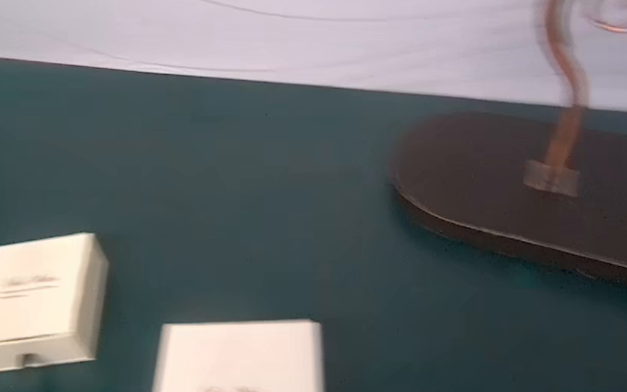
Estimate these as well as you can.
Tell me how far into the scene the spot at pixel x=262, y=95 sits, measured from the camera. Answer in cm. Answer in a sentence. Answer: I'd say 56.0 centimeters.
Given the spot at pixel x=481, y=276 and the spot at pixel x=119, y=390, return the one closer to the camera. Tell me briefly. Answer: The spot at pixel x=119, y=390, by the look of it.
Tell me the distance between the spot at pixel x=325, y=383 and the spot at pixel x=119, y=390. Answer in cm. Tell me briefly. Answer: 13.8 centimeters or so.
